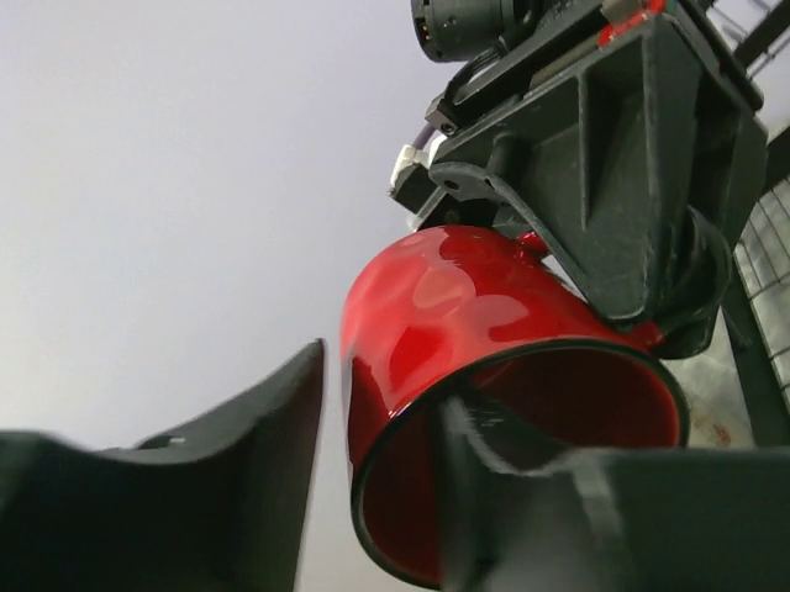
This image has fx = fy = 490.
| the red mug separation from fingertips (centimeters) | 4 |
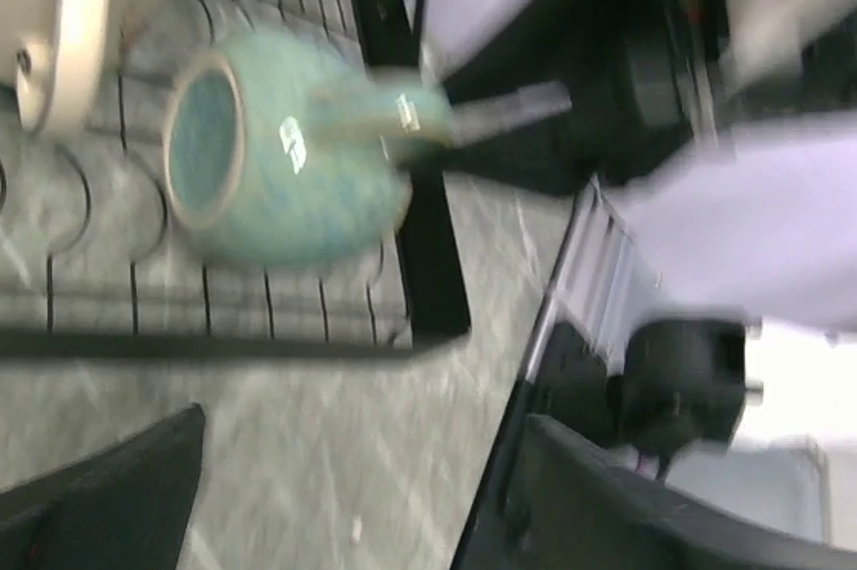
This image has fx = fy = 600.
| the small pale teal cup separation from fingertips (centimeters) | 13 |
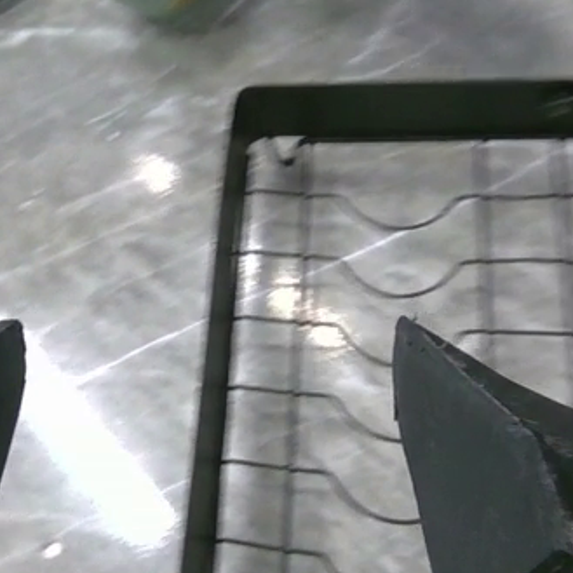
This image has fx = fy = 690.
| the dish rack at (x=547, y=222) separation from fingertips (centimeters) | 26 |
